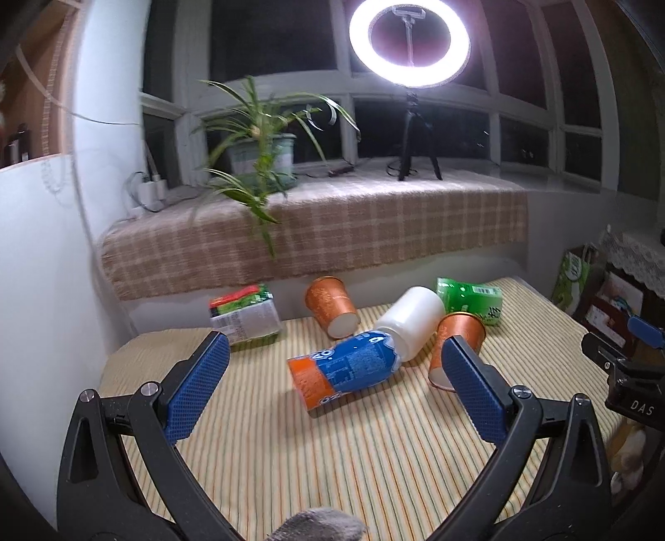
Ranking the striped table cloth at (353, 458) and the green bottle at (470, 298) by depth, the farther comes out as the green bottle.
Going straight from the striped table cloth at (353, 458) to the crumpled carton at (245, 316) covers 222 mm.
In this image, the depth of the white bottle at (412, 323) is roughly 288 mm.
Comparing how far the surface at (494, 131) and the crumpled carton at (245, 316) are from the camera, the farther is the surface at (494, 131).
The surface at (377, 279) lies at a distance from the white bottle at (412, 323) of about 165 mm.
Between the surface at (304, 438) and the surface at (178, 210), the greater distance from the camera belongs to the surface at (178, 210).
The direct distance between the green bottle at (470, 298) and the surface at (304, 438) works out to 290 mm.
